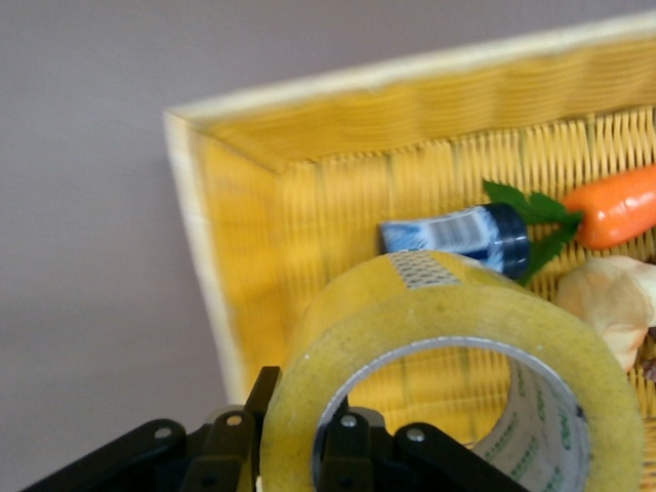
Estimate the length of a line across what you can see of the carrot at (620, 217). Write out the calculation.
Actual span ≈ 3.8 cm
Opposite edges: (607, 178), (628, 239)
Apparent span = sqrt((628 - 607)^2 + (239 - 178)^2) = 65 px
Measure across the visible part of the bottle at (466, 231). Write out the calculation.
Actual span ≈ 6.6 cm
Opposite edges: (409, 220), (529, 245)
Apparent span = sqrt((529 - 409)^2 + (245 - 220)^2) = 123 px
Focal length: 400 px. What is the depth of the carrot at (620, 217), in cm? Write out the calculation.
Distance from the camera = focal length * actual span / apparent span = 400 * 3.8 / 65 = 23.4 cm
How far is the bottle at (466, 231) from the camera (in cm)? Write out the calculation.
Distance from the camera = focal length * actual span / apparent span = 400 * 6.6 / 123 = 21.5 cm
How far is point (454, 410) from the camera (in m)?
0.282
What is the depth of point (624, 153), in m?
0.253
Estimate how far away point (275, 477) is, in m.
0.118
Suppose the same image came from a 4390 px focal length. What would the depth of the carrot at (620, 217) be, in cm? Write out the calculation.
Distance from the camera = focal length * actual span / apparent span = 4390 * 3.8 / 65 = 256.6 cm
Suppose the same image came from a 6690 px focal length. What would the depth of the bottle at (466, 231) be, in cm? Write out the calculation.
Distance from the camera = focal length * actual span / apparent span = 6690 * 6.6 / 123 = 359.0 cm
